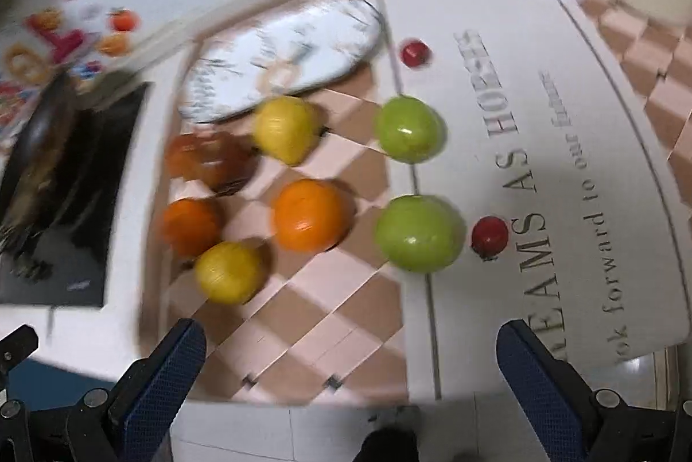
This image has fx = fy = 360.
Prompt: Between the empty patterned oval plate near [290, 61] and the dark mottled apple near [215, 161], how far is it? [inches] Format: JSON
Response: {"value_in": 6.6}

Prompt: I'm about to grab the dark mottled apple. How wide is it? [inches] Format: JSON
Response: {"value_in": 2.2}

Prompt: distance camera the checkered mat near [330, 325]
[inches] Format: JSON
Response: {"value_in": 10.7}

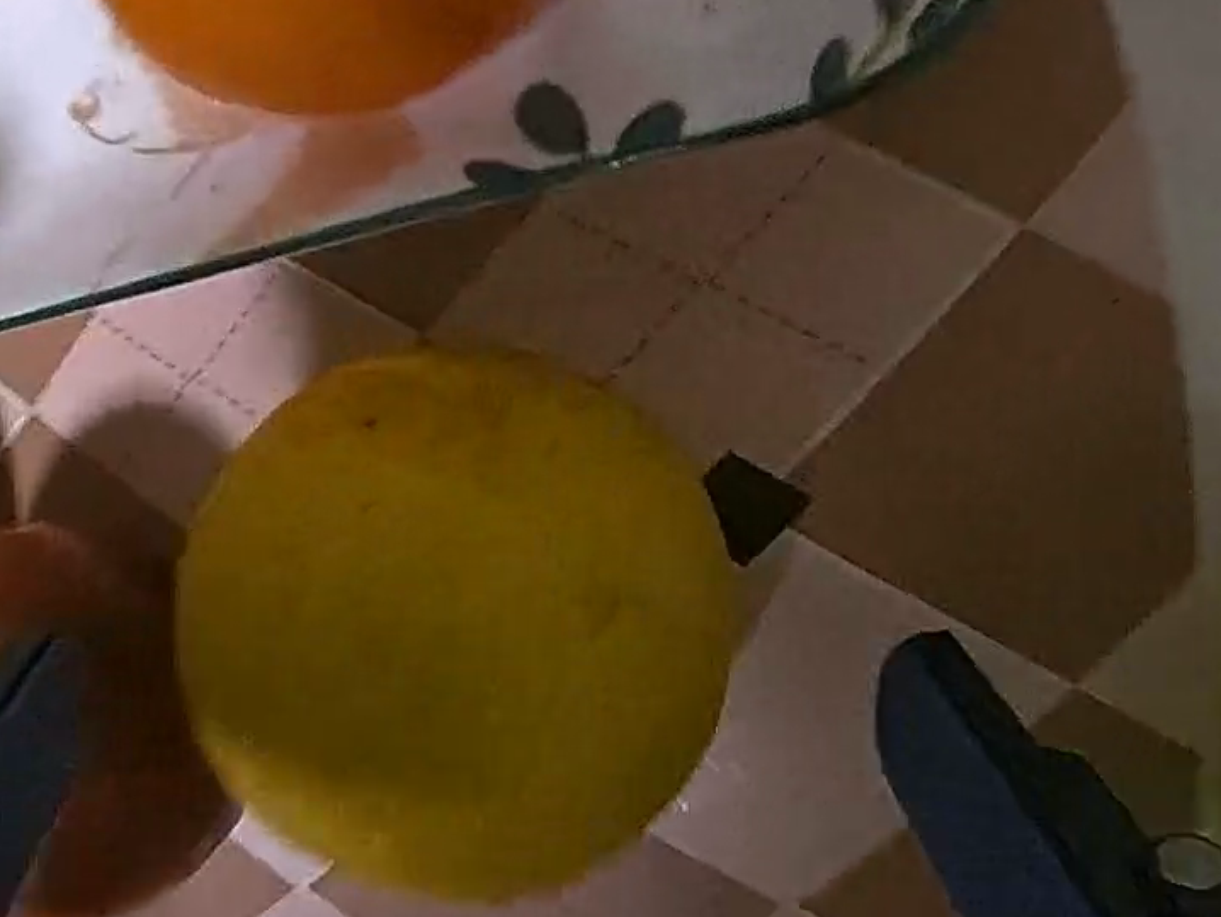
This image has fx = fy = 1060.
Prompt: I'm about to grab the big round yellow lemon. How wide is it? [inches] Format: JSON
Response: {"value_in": 2.2}

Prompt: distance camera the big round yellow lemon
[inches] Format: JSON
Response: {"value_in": 3.5}

